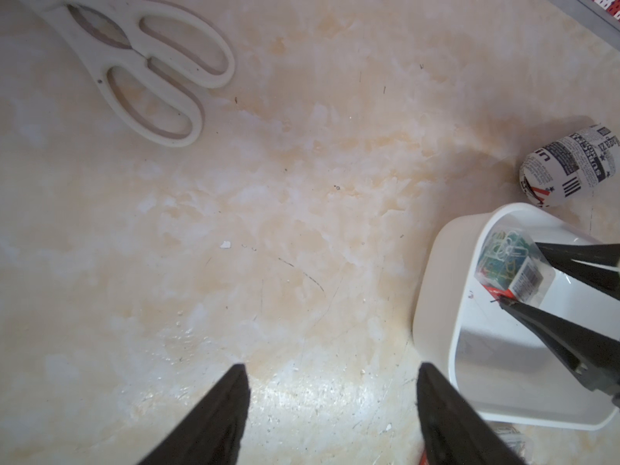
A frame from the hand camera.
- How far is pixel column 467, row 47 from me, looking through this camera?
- Depth: 25.2 centimeters.
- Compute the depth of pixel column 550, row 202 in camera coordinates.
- 25.3 centimeters or so.
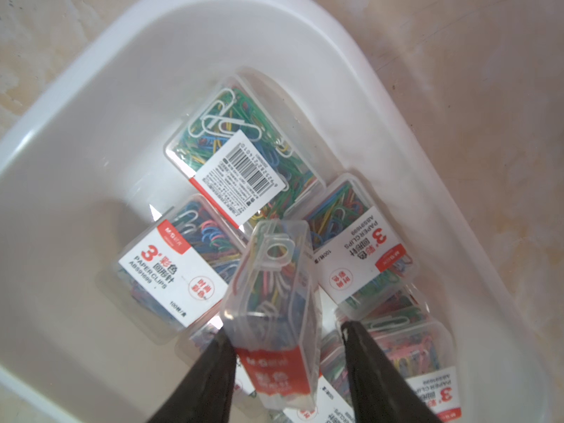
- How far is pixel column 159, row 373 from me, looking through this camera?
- Depth: 12.9 centimeters.
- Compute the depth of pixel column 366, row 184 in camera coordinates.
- 12.8 centimeters or so.
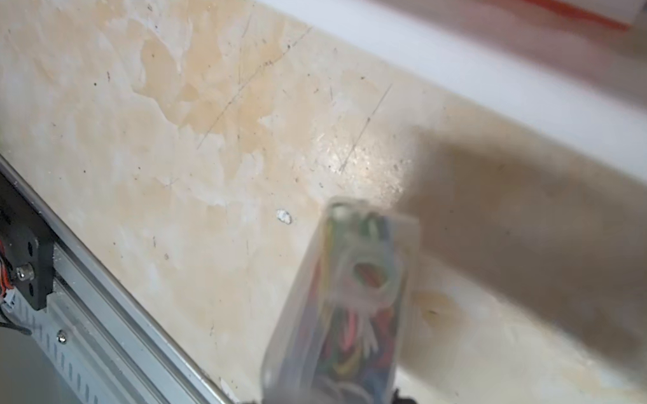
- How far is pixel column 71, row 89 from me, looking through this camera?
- Depth: 23.1 centimeters.
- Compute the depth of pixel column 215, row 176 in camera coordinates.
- 18.2 centimeters or so.
